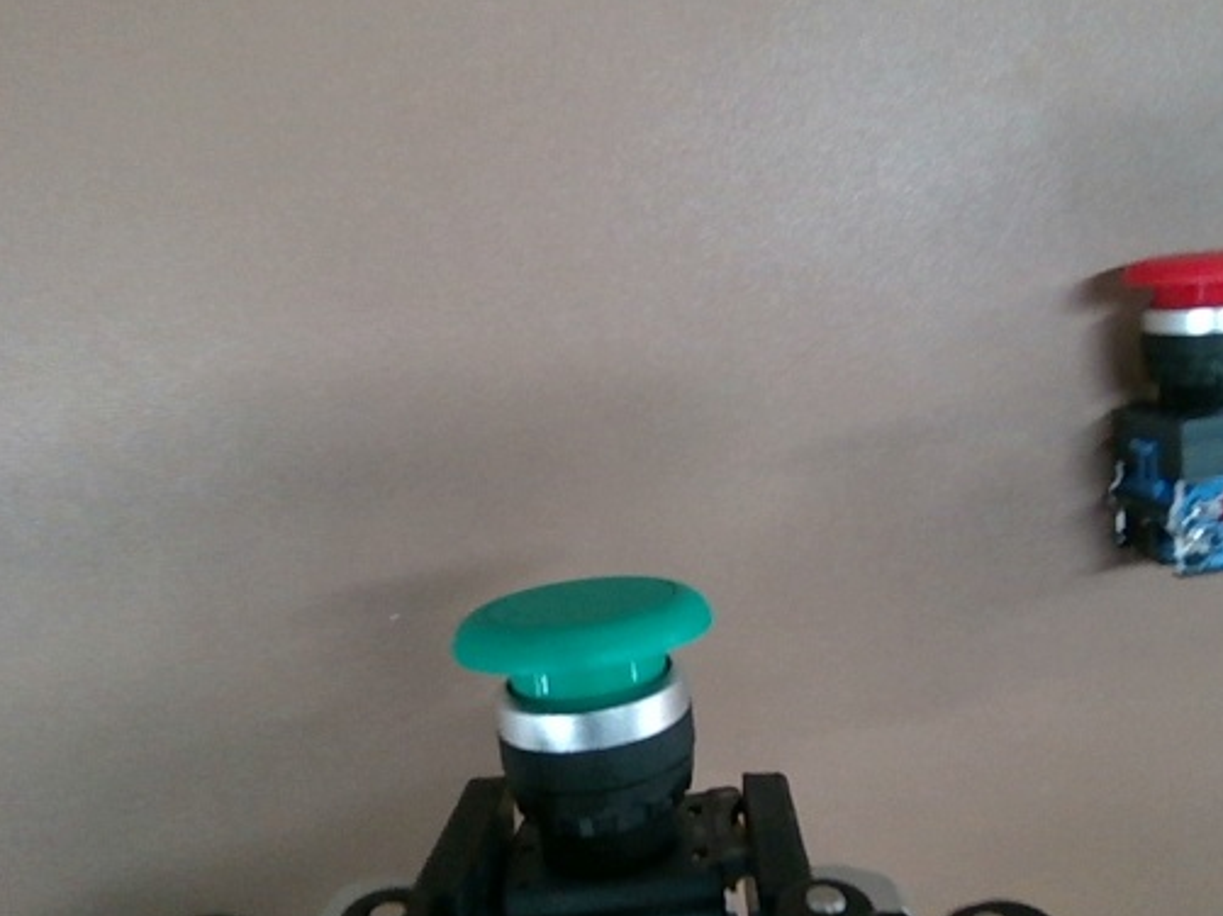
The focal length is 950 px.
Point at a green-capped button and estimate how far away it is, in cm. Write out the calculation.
Position in the image: (576, 646)
Endpoints: (460, 662), (708, 626)
Size in pixels = sqrt((708 - 460)^2 + (662 - 626)^2) = 251 px
True size: about 3.6 cm
Depth = focal length * true size / size in pixels = 950 * 3.6 / 251 = 13.6 cm
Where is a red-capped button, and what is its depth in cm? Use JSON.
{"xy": [1214, 276], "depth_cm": 21.4}
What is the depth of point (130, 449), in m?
0.236
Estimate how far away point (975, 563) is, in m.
0.257
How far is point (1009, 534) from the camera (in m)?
0.256
